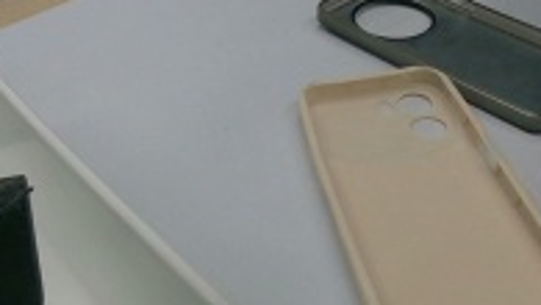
| depth to the surface at (x=367, y=223) | 10.3 inches |
| depth to the surface at (x=239, y=295) | 9.4 inches |
| depth to the surface at (x=325, y=142) | 12.0 inches |
| depth to the surface at (x=67, y=67) | 14.8 inches |
